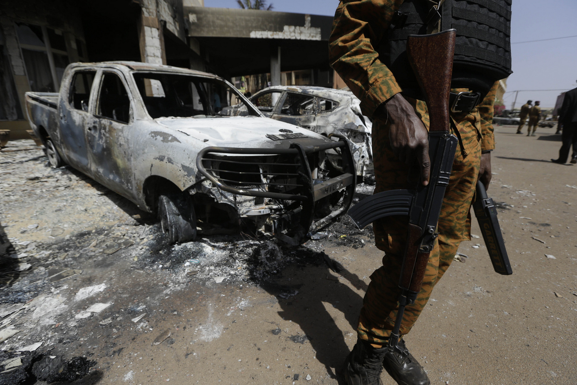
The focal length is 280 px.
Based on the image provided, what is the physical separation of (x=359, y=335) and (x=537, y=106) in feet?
54.1

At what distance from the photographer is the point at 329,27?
11203 mm

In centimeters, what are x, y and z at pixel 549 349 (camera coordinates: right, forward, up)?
(161, 175, -97)

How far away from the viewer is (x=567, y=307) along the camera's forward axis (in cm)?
212

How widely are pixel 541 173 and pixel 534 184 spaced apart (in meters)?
1.25

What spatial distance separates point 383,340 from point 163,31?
354 inches

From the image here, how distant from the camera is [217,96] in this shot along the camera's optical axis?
9.69m

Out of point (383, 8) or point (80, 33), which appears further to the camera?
point (80, 33)

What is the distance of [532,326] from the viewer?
6.38ft

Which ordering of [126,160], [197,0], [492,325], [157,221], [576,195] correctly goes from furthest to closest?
[197,0], [576,195], [157,221], [126,160], [492,325]

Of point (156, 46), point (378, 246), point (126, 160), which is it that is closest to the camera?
point (378, 246)

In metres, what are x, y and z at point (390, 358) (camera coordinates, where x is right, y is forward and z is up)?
(0.58, 1.61, -0.94)

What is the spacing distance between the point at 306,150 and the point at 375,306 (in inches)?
52.6

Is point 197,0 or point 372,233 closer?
point 372,233

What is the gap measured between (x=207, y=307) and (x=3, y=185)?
168 inches

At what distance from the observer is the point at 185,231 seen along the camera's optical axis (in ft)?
8.72

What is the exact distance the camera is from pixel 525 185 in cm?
520

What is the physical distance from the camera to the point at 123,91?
142 inches

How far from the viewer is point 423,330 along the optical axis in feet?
6.28

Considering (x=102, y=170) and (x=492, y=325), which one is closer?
(x=492, y=325)

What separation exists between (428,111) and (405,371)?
1349 mm

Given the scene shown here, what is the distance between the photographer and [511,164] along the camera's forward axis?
698 cm

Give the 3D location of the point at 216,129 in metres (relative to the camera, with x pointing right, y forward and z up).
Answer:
(-0.66, 2.61, 0.58)
